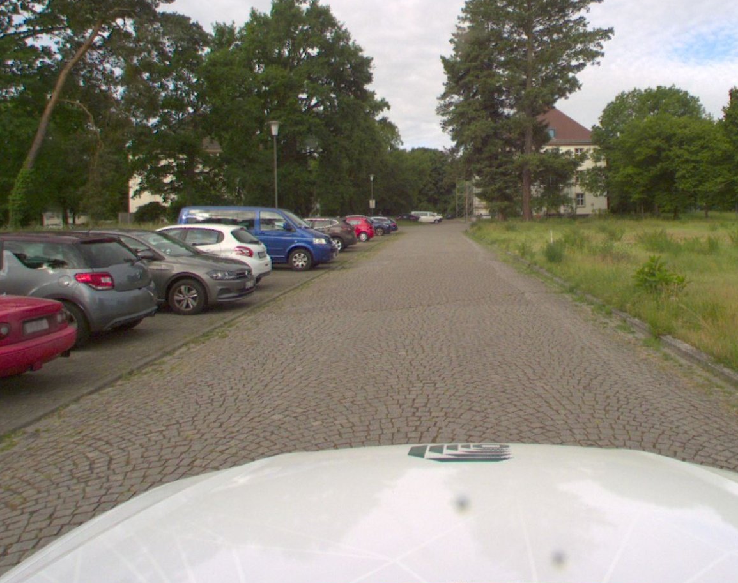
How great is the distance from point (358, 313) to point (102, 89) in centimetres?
4138

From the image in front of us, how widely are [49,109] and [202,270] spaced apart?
37.6 meters

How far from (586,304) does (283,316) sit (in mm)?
5080

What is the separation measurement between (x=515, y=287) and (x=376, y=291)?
2839mm

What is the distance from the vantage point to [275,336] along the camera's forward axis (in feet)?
28.5

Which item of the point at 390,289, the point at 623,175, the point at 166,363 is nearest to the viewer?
the point at 166,363

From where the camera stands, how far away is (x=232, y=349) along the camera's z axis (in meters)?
7.94

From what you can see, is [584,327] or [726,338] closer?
[726,338]

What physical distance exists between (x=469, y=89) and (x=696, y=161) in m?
22.6

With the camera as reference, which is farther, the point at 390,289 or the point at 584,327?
the point at 390,289

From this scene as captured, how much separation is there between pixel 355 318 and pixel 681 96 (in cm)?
7781

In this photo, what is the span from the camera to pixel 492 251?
25814mm

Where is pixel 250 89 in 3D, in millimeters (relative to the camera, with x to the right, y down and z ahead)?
(-13374, -23087, 71775)

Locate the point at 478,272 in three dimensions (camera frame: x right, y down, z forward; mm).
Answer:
(2925, -482, 16044)

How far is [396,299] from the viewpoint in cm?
1139

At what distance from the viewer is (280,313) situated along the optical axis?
1090 centimetres

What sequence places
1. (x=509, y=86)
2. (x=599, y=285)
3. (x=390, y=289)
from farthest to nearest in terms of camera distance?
(x=509, y=86), (x=390, y=289), (x=599, y=285)

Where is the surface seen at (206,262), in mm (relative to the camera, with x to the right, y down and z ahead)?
(-2721, -535, 11219)

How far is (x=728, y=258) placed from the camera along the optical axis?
48.1ft

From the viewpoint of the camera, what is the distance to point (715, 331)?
6.61 meters

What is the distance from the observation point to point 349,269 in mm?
19327

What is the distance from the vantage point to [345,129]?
67146 mm
